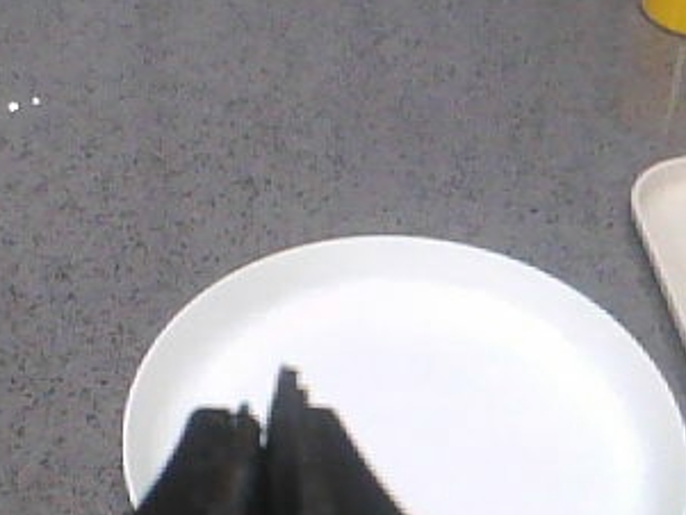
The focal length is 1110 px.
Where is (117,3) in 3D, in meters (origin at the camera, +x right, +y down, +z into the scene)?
(-0.128, -0.145, 0.626)

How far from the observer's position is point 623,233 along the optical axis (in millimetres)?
480

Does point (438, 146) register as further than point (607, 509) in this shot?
Yes

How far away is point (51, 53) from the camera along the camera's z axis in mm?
586

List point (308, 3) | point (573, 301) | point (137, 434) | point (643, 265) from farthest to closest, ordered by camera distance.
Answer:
point (308, 3), point (643, 265), point (573, 301), point (137, 434)

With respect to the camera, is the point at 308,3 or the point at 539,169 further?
the point at 308,3

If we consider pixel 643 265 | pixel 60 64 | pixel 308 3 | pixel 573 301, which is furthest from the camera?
pixel 308 3

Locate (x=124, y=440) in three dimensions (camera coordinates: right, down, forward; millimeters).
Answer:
(-72, 60, 366)

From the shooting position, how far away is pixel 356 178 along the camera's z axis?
507 mm

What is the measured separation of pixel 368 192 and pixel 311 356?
0.343ft

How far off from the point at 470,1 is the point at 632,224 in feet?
0.66

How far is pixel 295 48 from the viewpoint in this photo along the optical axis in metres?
0.59

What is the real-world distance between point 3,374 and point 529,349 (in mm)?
197

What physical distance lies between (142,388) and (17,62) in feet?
0.86

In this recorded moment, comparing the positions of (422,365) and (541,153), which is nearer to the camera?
(422,365)

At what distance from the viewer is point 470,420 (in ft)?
1.32

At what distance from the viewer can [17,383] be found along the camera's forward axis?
0.41 m

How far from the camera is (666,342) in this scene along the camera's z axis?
43.3cm

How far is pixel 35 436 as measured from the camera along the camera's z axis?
1.290 feet

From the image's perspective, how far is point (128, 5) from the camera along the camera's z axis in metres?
0.62

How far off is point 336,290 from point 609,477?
12.5 centimetres

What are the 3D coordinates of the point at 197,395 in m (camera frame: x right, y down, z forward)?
(-0.053, 0.050, 0.402)

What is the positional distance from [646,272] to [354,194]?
127 mm
